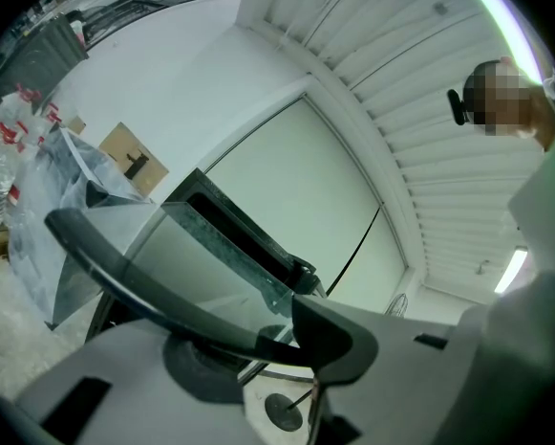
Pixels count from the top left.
At what distance from the camera does point <391, 170> appear? [m] Format: JSON
Answer:
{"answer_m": 1.53}
what depth is point <400, 247> at
[m] Format: JSON
Answer:
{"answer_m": 2.12}
If I drew a straight line from point <261, 137> to point <400, 247>, how long would it be? [m] Format: JSON
Answer:
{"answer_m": 2.76}
Point <361, 206> vs point <261, 137>: is the first one farther from the camera? Format: JSON
Answer:
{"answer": true}
How far away does point <251, 100> sit from the point where this was shot? [m] Format: JSON
Answer:
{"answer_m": 0.92}
Of point <362, 135> and point <221, 178>, which one is farther from the camera? Format: JSON
Answer:
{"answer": "point <362, 135>"}
